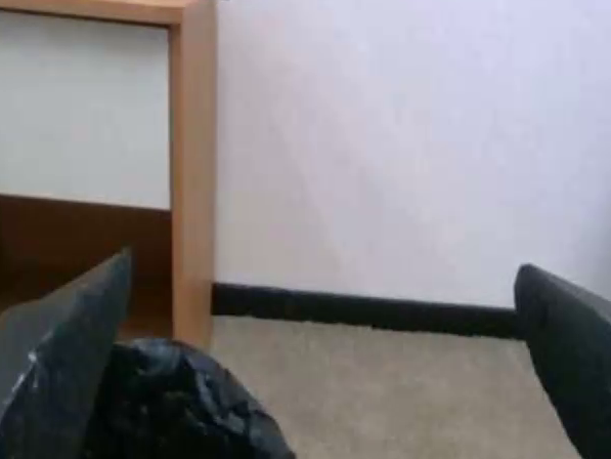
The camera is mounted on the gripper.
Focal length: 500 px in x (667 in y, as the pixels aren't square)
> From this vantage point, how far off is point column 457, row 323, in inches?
39.0 in.
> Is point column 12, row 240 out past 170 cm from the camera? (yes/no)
No.
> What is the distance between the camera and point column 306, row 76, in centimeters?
86.4 cm.
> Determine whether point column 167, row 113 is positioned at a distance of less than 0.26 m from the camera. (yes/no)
No.
